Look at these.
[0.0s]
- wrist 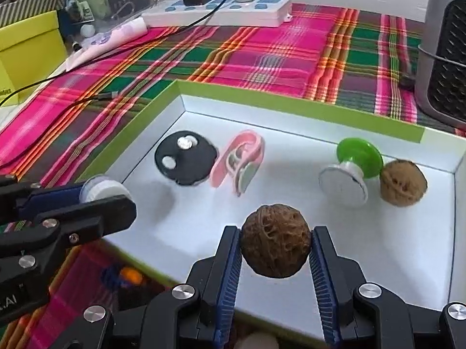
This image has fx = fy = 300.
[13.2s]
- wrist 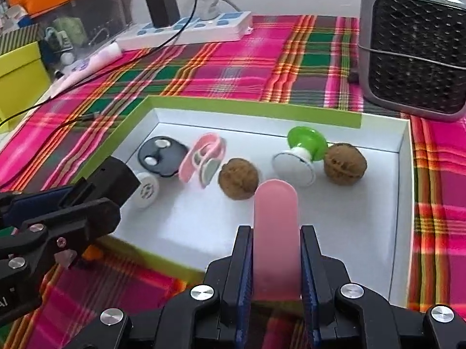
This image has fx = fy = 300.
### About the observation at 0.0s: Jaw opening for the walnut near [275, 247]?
28 mm.

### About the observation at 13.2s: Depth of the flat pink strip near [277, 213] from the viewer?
112 mm.

